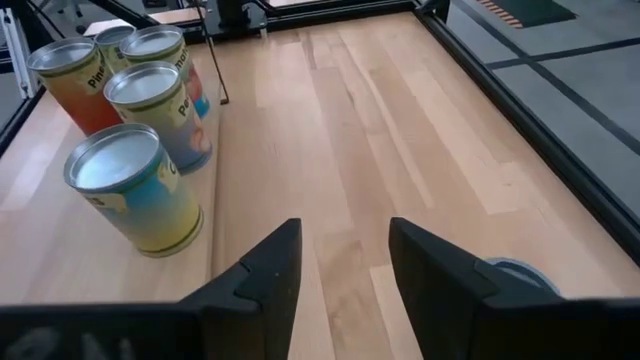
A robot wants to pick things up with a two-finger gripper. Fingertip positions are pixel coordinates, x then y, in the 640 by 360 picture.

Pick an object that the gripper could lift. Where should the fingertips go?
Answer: [[78, 216], [183, 153]]

